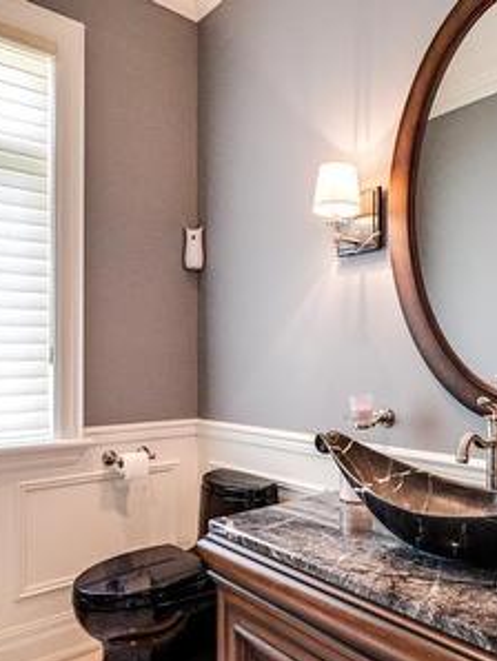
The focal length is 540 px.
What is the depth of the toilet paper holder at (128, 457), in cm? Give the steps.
Endpoints: (102, 462), (155, 456)
True size ≈ 22.1 cm
Size in the image = √((155 − 102)² + (462 − 456)²) = 53 px
Distance = focal length × true size ÷ size in the image = 540 × 22.1 ÷ 53 = 225.2 cm
